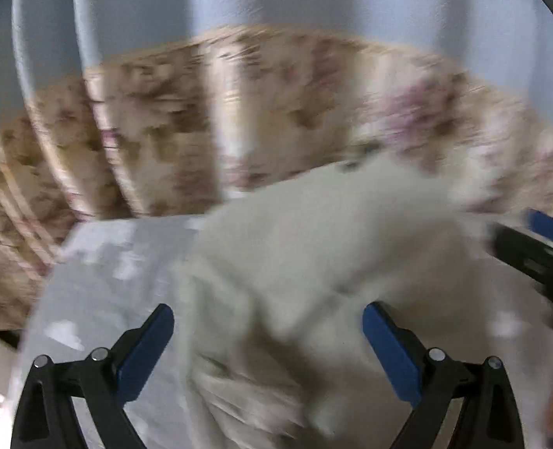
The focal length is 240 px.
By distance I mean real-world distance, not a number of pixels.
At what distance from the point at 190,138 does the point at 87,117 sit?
19.6 cm

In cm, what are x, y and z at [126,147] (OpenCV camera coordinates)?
(-20.9, -11.1, 27.8)

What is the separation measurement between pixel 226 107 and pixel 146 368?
263 millimetres

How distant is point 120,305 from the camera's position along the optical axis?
0.770ft

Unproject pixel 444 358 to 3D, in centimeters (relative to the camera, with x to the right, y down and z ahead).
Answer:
(6.3, 4.8, 6.2)

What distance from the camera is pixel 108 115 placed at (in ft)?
0.766

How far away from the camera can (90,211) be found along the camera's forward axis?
34.3 centimetres

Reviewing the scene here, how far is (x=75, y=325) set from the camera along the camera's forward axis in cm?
20.5

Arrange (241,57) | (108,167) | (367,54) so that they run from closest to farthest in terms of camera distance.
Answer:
1. (241,57)
2. (367,54)
3. (108,167)

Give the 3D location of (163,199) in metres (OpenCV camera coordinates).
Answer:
(-0.194, -0.044, 0.381)

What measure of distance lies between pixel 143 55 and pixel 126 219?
0.265 meters

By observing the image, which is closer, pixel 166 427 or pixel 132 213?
pixel 166 427

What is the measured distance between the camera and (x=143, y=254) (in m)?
0.293

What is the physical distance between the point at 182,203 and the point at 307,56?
1.082ft

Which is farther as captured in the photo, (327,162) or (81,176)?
(327,162)

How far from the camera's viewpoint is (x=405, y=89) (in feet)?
0.889

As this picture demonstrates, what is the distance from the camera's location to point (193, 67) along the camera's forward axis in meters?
0.290

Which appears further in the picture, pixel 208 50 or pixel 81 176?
pixel 81 176

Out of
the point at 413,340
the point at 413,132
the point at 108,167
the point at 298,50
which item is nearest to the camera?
the point at 413,340

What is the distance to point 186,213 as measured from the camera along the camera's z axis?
0.443m

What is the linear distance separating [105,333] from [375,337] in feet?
0.912

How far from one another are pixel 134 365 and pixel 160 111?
1.154ft

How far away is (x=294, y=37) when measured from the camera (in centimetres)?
22.2
